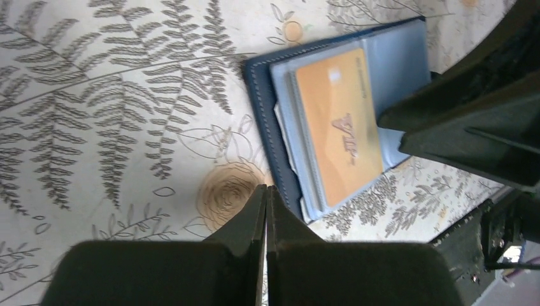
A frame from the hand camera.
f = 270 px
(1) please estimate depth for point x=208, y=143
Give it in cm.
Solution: 13.6
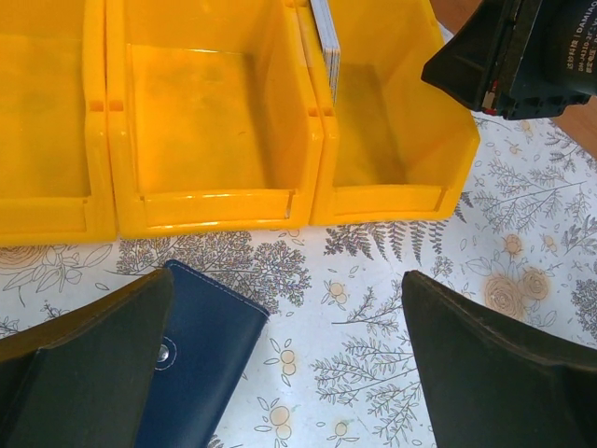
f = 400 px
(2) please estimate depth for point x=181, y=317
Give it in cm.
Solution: 23.8
